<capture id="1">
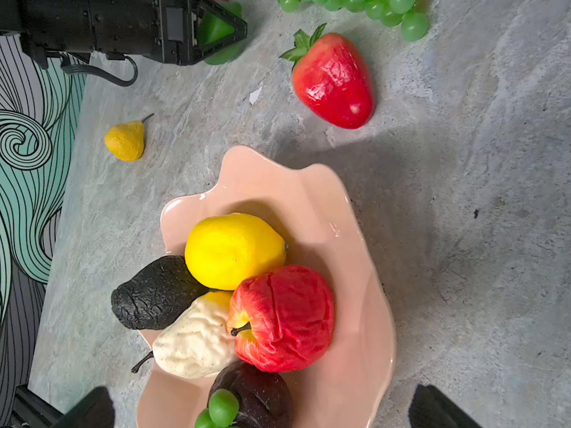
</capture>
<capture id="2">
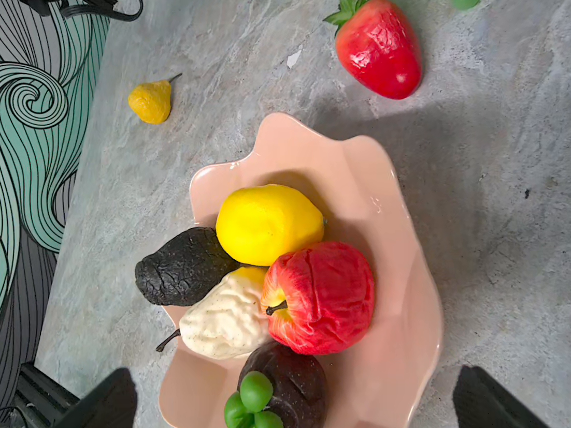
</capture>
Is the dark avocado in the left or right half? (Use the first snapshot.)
left
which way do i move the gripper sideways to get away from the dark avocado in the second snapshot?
right
